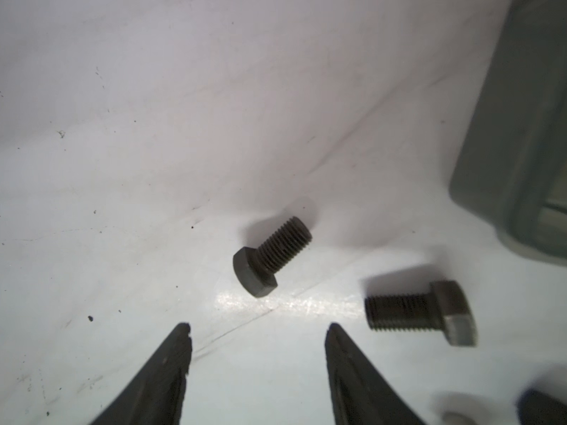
Find the distance between the black screw near (258,263) and the camera. I need it in mm. Roughly is fine. Don't use digits.
one hundred twenty-two millimetres
How big a vertical shift, in the tool frame, aims the gripper at the black screw near (258,263)? I need it in mm. Roughly is fine. Don't use digits.
eight millimetres up
